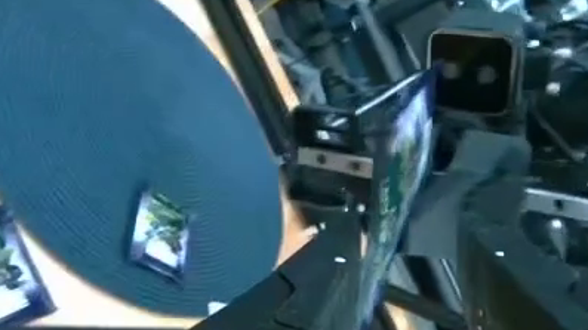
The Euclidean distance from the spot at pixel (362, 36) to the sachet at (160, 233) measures 730 mm.
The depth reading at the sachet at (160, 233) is 427 mm.
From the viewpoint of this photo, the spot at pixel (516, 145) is 200 mm away.
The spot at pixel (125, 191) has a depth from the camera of 419 mm.
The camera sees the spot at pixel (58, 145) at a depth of 385 mm.
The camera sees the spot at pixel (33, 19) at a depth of 418 mm.
